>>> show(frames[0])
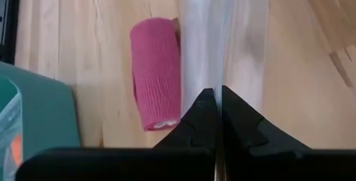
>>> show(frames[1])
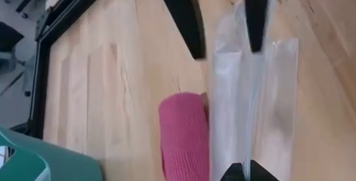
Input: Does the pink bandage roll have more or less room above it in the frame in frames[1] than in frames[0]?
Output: more
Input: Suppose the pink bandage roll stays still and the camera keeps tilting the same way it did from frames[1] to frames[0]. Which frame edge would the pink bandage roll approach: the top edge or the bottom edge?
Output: the top edge
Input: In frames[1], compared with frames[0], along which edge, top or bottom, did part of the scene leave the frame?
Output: bottom
